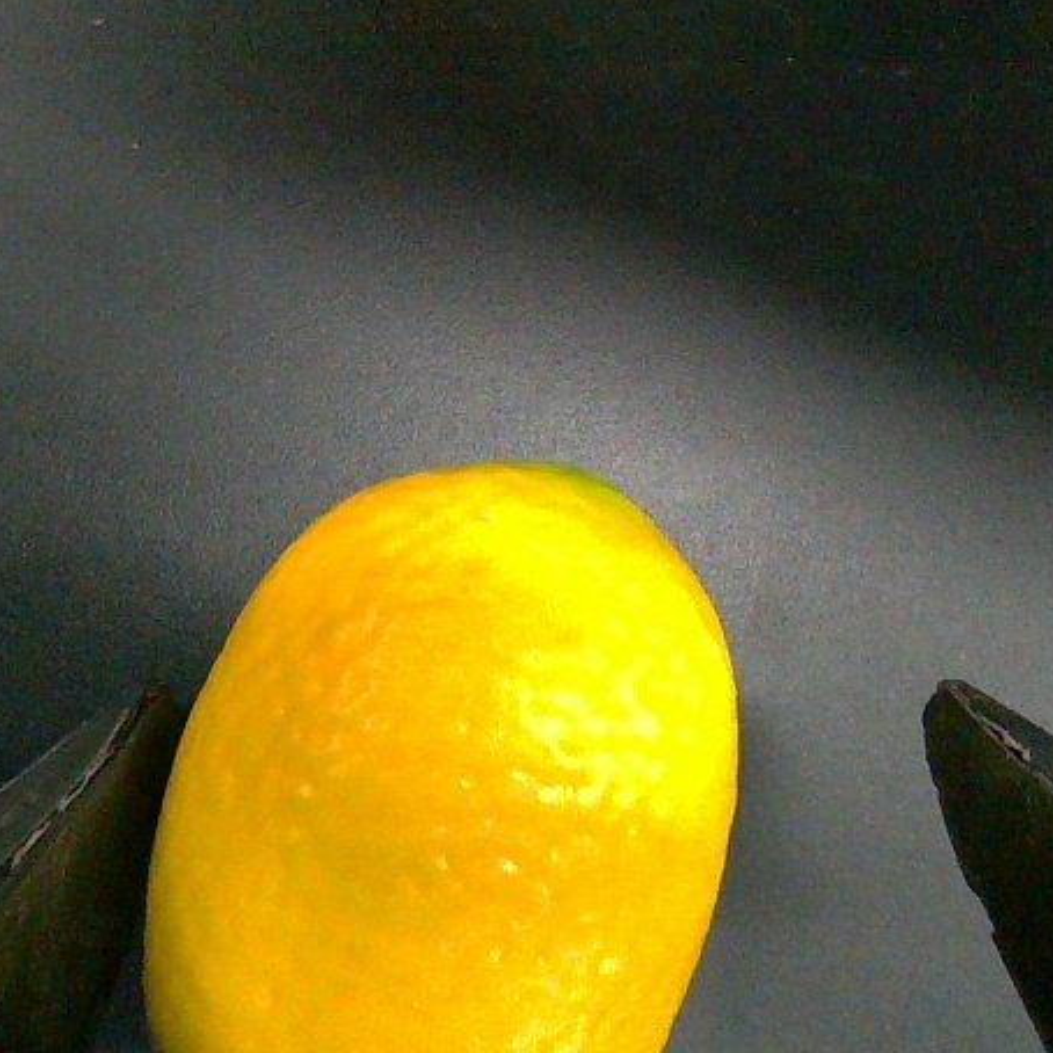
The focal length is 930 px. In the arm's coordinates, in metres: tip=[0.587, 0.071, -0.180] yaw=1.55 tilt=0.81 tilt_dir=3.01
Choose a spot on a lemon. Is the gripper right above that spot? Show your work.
Lemon: pixel (446, 775)
Where the gripper would land: (539, 714)
Gap right in the image ~ -0.013 m
Gap up in the image ~ -0.006 m
Image right, in the arm's axes = (cos(yaw), sin(yaw)) = (cos(1.55), sin(1.55)) = (0.021, 1.000)
Image up, in the arm's axes = (-sin(yaw), cos(yaw)) = (-1.000, 0.021)
Move = gap right * image right + gap up * image up = -0.013 * (0.021, 1.000) + (-0.006) * (-1.000, 0.021) = (0.006, -0.013) m
Goal = tip + move = (0.587, 0.071) + (0.006, -0.013) = (0.593, 0.058) m
Distance to move = sqrt(0.006**2 + (-0.013)**2) = 0.014 m
Lined up (within 0.02 m)? 0.014 < 0.02, so yes
